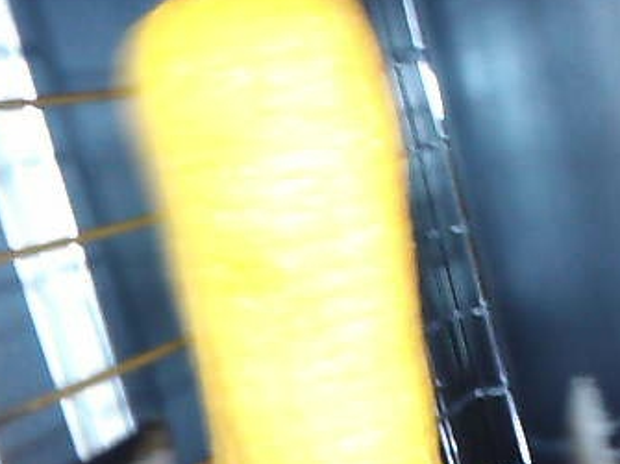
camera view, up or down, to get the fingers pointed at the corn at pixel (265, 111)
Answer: up
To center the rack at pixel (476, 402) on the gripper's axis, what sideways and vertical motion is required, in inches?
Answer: right by 1.4, down by 2.9
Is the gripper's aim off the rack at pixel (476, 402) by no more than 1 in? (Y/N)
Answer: N
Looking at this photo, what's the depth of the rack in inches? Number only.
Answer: 11.5
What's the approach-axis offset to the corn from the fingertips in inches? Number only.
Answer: 0.3
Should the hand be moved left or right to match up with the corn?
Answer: left
